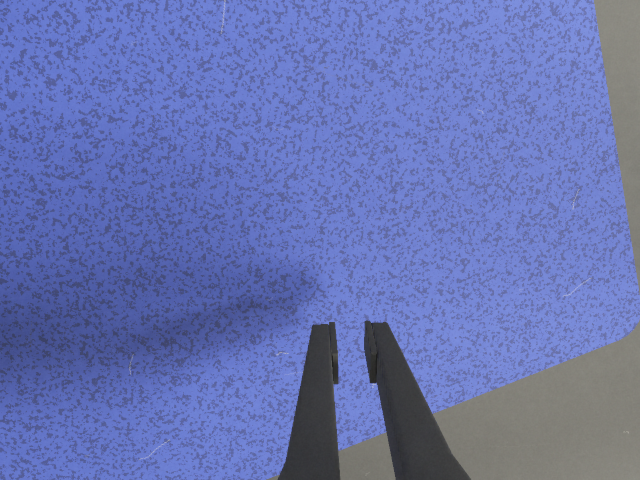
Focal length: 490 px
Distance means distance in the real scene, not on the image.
What's the distance between the spot at pixel (355, 119) and the spot at pixel (405, 115)?
Answer: 1.7 centimetres
I'm checking: the spot at pixel (355, 119) further than 30 centimetres from the camera?
Options: Yes | No
Answer: No
I need the actual distance from the spot at pixel (317, 235) to the spot at pixel (619, 350), not the on-screen one.
Options: 7.2 centimetres | 13.2 centimetres
Answer: 13.2 centimetres
Checking: how far is the spot at pixel (191, 430) from my camera right now?
Options: 17.5 centimetres | 46.3 centimetres | 28.5 centimetres | 75.3 centimetres
Answer: 17.5 centimetres
Now determine: the spot at pixel (146, 32) or the spot at pixel (458, 160), which is farther from the camera?
Options: the spot at pixel (458, 160) | the spot at pixel (146, 32)
Answer: the spot at pixel (458, 160)
Need the closer of the spot at pixel (405, 115) and the spot at pixel (619, 350) to the camera.
Options: the spot at pixel (619, 350) | the spot at pixel (405, 115)
Answer: the spot at pixel (405, 115)
